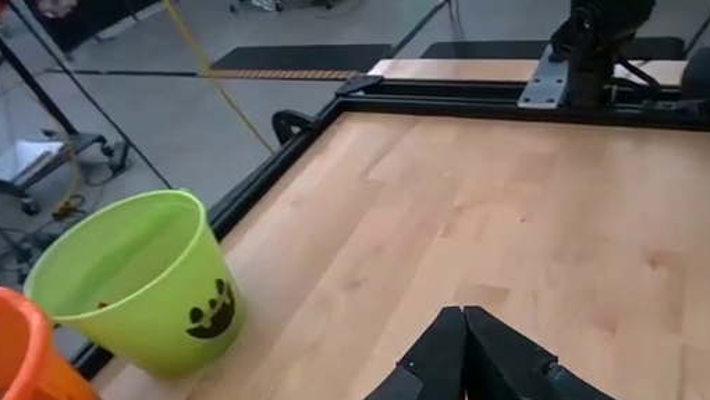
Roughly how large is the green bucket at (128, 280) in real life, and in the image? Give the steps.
Physical size ~ 16.2 cm
Opposite edges: (98, 211), (166, 375)
Size in pixels = sqrt((166 - 98)**2 + (375 - 211)**2) = 178 px
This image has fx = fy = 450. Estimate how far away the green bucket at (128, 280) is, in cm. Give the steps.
Distance from the camera = focal length * physical size / size in pixels = 450 * 16.2 / 178 = 41.0 cm
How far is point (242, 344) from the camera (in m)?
0.424
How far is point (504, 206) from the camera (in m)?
0.493
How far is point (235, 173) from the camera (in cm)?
236.5
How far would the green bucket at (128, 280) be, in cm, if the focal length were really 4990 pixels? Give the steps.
Distance from the camera = focal length * physical size / size in pixels = 4990 * 16.2 / 178 = 454.1 cm
